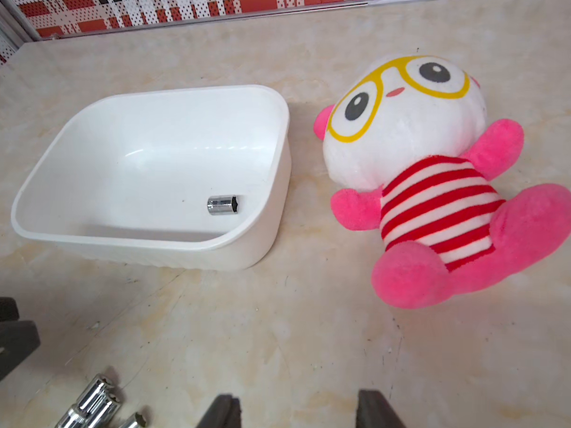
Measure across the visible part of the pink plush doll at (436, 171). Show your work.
Actual size ≈ 16.5 cm
Opposite edges: (379, 66), (496, 282)
Size in pixels = √((496 - 379)² + (282 - 66)²) = 246 px
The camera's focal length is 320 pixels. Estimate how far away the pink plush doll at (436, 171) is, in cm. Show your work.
Distance from the camera = focal length · actual size / size in pixels = 320 · 16.5 / 246 = 21.5 cm
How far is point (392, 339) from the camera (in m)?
0.229
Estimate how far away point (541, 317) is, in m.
0.216
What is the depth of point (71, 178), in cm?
33.6
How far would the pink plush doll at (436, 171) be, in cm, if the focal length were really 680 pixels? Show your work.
Distance from the camera = focal length · actual size / size in pixels = 680 · 16.5 / 246 = 45.6 cm
